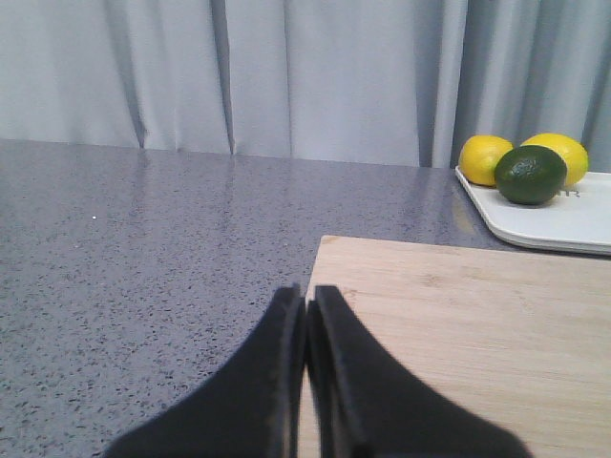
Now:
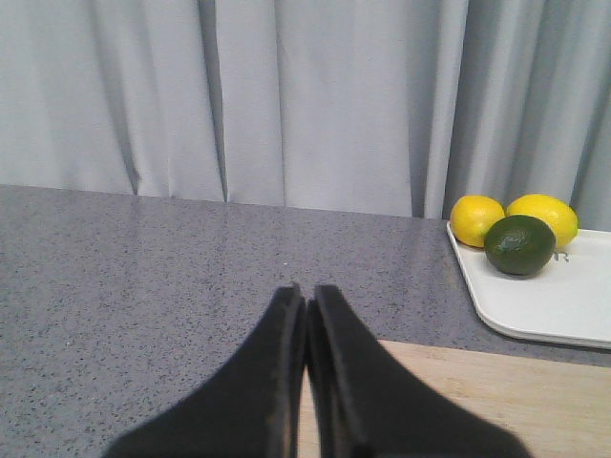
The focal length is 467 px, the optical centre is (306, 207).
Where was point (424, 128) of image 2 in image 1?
[431, 74]
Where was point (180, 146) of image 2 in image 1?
[187, 97]
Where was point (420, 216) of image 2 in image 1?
[428, 165]
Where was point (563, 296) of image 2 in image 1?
[576, 219]
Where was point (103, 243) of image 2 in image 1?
[110, 182]
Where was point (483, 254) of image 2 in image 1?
[494, 190]
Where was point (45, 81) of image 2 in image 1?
[52, 33]
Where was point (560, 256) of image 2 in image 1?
[571, 193]
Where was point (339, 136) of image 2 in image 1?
[345, 84]
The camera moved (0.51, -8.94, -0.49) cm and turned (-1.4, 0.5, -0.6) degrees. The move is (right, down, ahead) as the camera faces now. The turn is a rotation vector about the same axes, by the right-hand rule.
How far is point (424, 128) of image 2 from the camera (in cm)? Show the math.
Same point in image 1: (431, 74)
Lens distortion: small
Without the rotation = (431, 74) rotated by (1.4, -0.5, 0.6) degrees = (429, 63)
Shift in y = 63 - 128 = -65 px
Pixels from centre = 63 - 207 = -144 px
Depth = (focal length * move down - pixels from centre * move ahead) / shift = (467 * (-8.94) - (-144) * (-0.49)) / (-65) = (-4174.98 - 70.56) / (-65) = -4245.54 / (-65) = 65.3 cm
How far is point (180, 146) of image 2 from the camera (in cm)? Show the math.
Same point in image 1: (187, 97)
Lens distortion: small
Without the rotation = (187, 97) rotated by (1.4, -0.5, 0.6) degrees = (183, 83)
Shift in y = 83 - 146 = -63 px
Pixels from centre = 83 - 207 = -124 px
Depth = (focal length * move down - pixels from centre * move ahead) / shift = (467 * (-8.94) - (-124) * (-0.49)) / (-63) = (-4174.98 - 60.76) / (-63) = -4235.74 / (-63) = 67.2 cm
